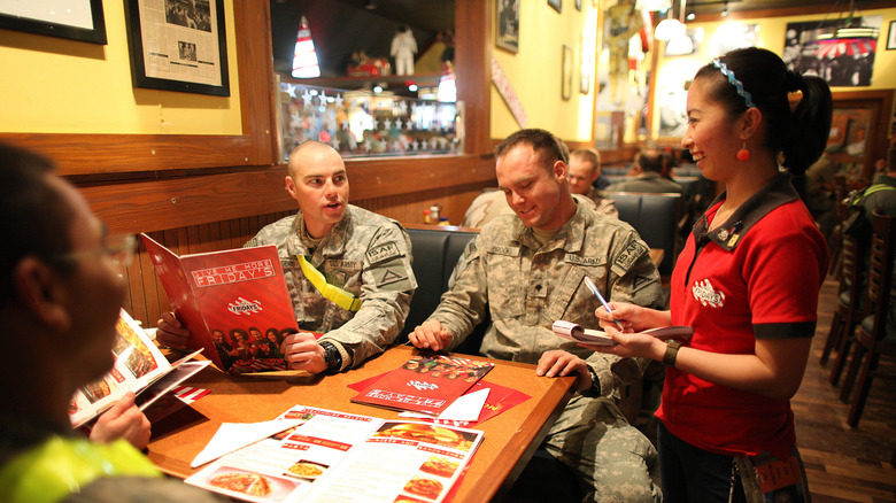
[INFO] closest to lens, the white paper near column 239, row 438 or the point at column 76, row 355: The point at column 76, row 355
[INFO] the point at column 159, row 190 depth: 169 centimeters
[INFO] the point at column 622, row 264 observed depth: 164 centimeters
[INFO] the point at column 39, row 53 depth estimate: 144 centimeters
